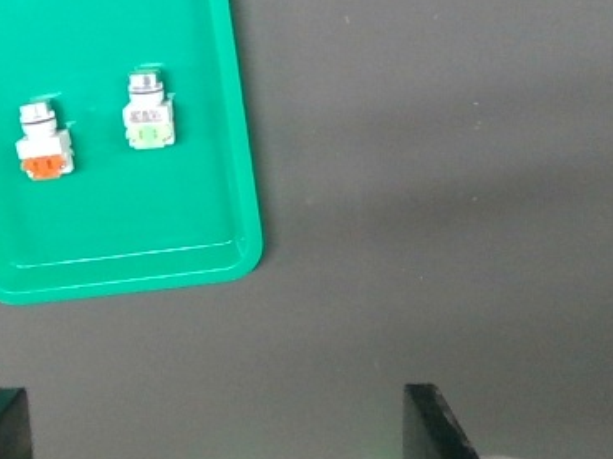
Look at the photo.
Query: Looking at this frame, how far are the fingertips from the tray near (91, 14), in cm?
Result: 43.2 cm.
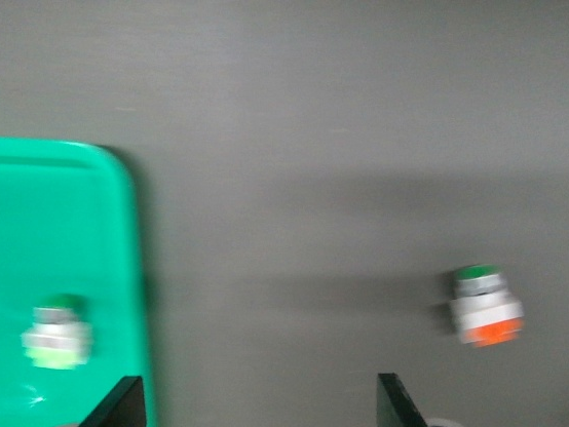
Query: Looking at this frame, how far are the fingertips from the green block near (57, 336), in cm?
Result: 26.7 cm.
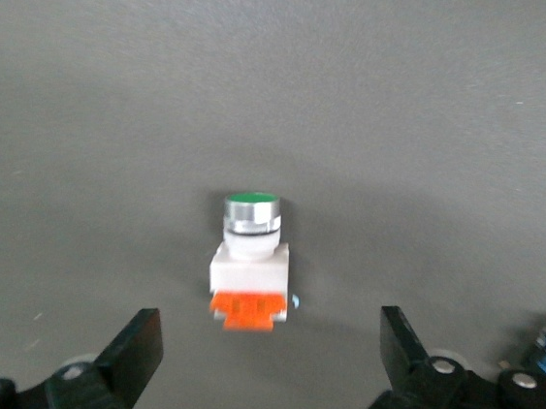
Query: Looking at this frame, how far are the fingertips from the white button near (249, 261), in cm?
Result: 3.4 cm.
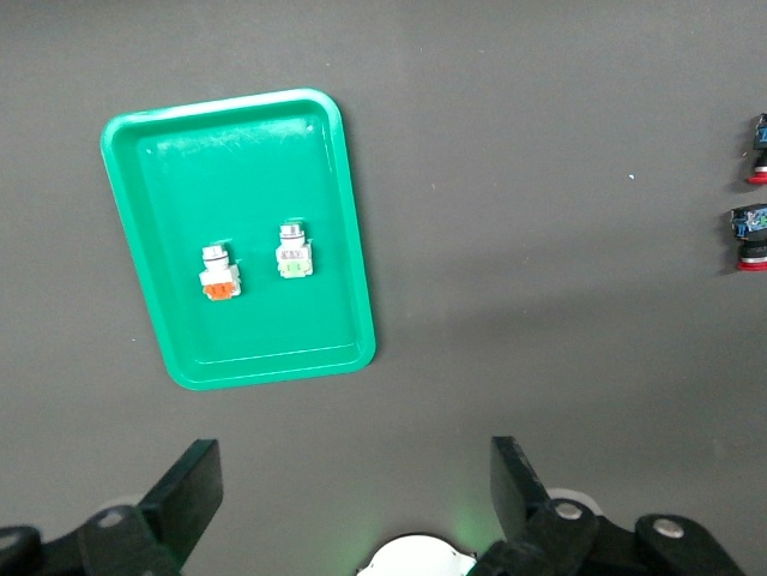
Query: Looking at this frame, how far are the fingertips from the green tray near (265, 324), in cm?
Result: 45.0 cm.
